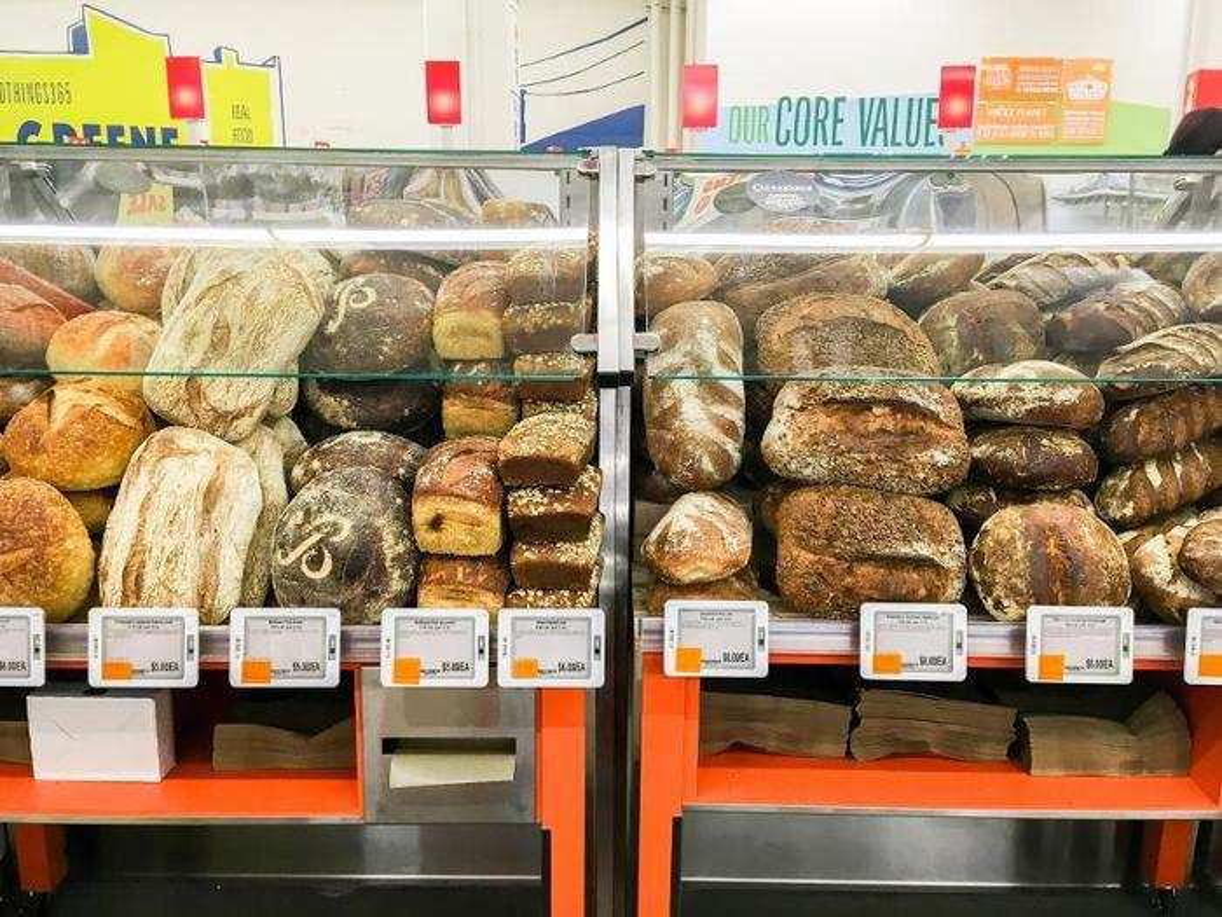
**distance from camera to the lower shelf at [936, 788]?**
4.7 feet

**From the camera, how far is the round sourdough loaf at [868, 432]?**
4.5 feet

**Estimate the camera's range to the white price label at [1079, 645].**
4.3 feet

